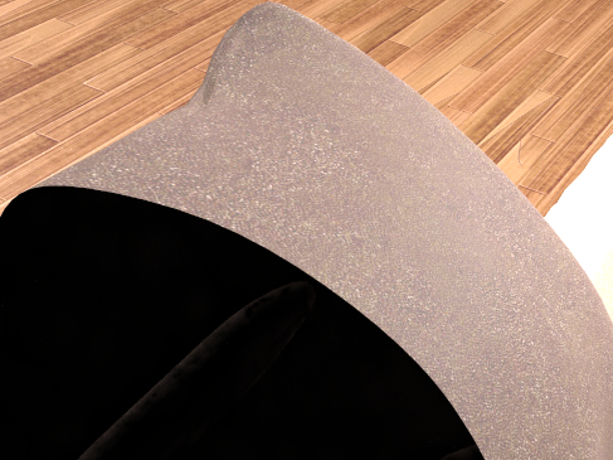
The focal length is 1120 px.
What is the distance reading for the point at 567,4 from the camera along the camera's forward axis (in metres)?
4.00

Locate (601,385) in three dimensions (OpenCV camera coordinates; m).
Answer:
(0.29, 0.15, 1.09)

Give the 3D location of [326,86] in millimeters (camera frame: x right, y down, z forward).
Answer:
(21, -145, 1143)

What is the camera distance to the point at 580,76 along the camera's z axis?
3503mm

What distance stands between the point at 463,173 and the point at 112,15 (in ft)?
8.68

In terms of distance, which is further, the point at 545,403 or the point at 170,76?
the point at 170,76

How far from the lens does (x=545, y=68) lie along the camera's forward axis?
3.53 meters

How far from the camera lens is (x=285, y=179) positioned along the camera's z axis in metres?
0.96

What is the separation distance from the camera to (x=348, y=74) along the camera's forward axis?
1.17 metres

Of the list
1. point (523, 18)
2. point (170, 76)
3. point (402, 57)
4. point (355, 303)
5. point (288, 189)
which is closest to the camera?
point (355, 303)

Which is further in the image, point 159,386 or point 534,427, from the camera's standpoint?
point 159,386

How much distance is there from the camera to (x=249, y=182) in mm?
936

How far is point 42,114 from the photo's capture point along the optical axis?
9.87 feet

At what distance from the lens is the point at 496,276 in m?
0.99

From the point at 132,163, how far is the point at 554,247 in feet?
1.53

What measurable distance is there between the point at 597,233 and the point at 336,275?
197 cm

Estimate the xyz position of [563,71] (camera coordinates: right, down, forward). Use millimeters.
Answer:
(810, -499, 3522)

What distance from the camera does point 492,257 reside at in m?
1.00

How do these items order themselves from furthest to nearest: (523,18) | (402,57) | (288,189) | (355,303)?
1. (523,18)
2. (402,57)
3. (288,189)
4. (355,303)

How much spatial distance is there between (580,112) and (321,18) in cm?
93

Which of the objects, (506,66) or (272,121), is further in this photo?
(506,66)

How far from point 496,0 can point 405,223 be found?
3154 millimetres

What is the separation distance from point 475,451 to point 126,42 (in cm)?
241
